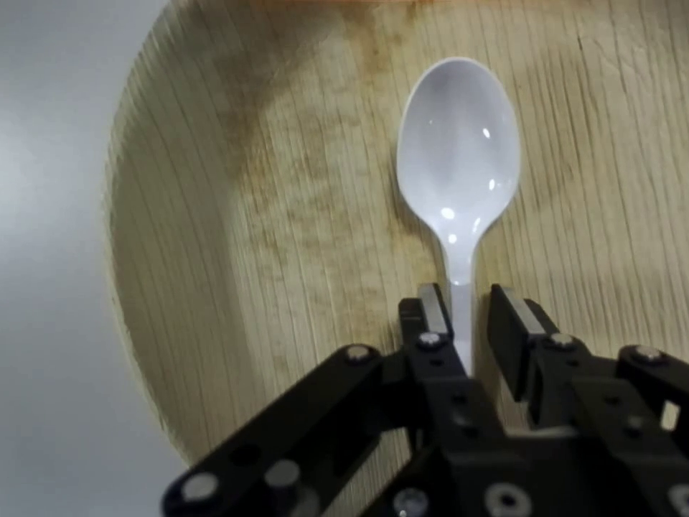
the spoon located at column 459, row 200/the spot at column 466, row 442 farther from lens	spoon located at column 459, row 200
the spot at column 112, row 276 z distance from camera (mm)	182
depth reading for the spot at column 41, row 89 (mm)	203
the spot at column 87, row 327 depth value (mm)	227
the spot at column 151, row 443 compared to the spot at column 252, row 47, nearer	spot at column 252, row 47
true distance the spot at column 110, row 365 to the spoon located at column 459, row 200 (mm)	173
